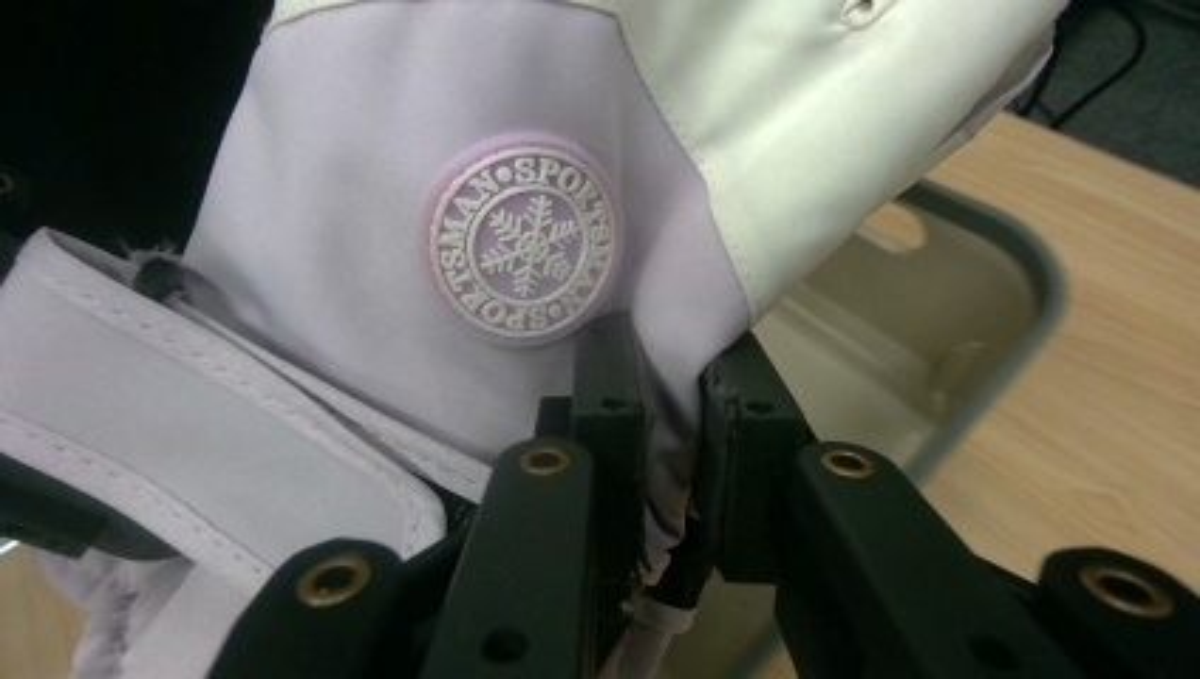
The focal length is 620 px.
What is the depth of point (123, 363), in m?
0.087
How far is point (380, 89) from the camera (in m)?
0.087
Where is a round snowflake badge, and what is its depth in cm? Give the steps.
Pixel: (525, 239)
Opposite edges: (493, 332), (553, 149)
Size in pixels = sqrt((553 - 493)^2 + (332 - 149)^2) = 193 px
True size: about 2.9 cm
Depth = focal length * true size / size in pixels = 620 * 2.9 / 193 = 9.3 cm
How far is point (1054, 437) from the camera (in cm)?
25.6
